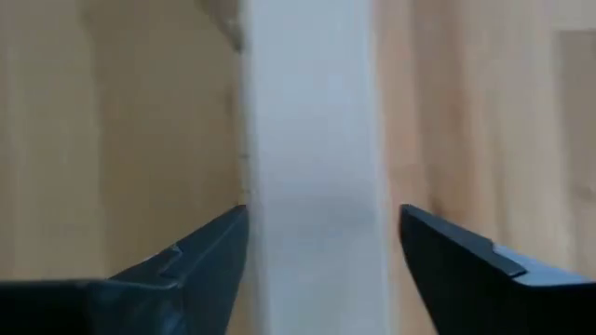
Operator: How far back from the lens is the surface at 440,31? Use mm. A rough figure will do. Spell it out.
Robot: one hundred seventy-two millimetres
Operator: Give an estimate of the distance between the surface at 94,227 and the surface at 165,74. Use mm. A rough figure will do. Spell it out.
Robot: eighty-nine millimetres
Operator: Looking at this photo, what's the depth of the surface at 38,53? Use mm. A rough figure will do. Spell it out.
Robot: one hundred fifty-eight millimetres
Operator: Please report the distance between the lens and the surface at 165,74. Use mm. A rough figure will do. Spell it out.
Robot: one hundred sixty-two millimetres
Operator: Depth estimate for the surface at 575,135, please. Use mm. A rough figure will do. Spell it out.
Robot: one hundred seventy-five millimetres
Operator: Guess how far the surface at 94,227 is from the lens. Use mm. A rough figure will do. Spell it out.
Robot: one hundred fifty-eight millimetres
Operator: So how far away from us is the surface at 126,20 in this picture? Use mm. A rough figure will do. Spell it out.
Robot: one hundred sixty-one millimetres
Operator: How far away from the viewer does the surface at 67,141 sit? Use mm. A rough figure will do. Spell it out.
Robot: one hundred fifty-eight millimetres
